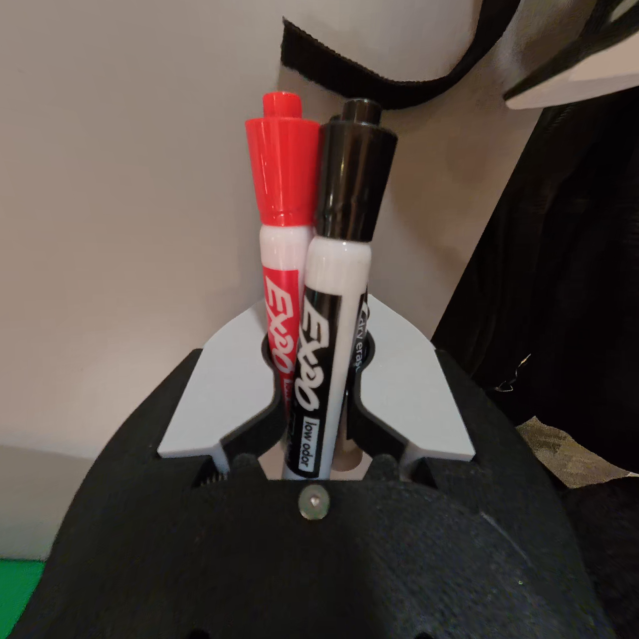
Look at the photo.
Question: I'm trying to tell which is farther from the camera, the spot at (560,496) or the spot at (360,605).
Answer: The spot at (560,496)

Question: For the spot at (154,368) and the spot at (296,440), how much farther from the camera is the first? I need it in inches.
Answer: 2.4 inches

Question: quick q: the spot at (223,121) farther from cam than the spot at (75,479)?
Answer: No

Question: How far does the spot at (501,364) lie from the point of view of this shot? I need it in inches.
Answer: 10.4 inches

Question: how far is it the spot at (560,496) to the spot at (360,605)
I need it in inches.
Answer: 10.9 inches

